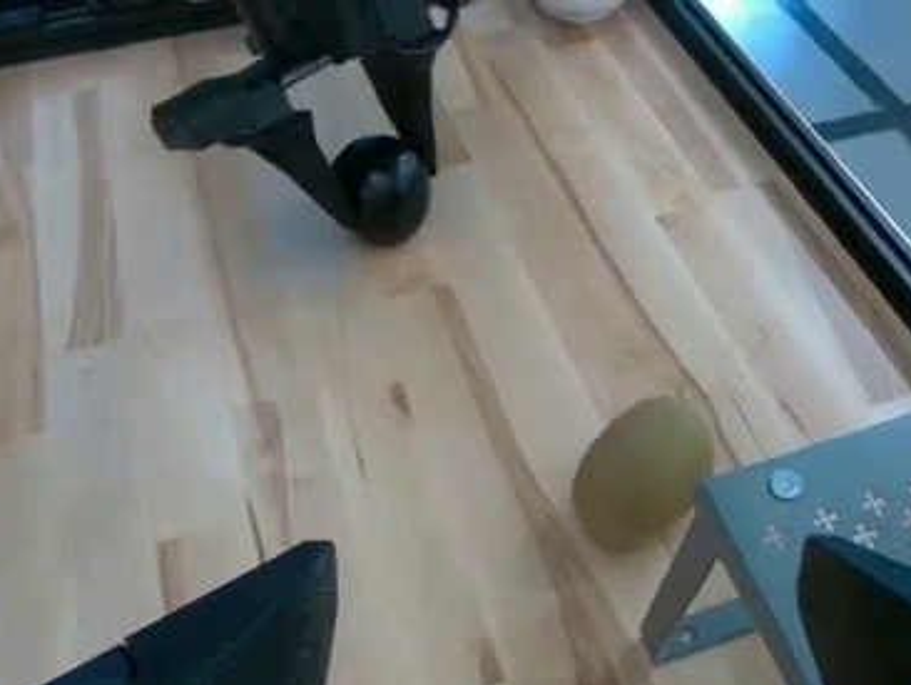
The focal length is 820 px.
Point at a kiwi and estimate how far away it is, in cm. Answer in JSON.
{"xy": [645, 464], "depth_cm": 34.3}
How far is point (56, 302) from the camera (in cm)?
44.5
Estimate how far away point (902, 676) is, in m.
0.09
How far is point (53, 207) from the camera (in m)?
0.48
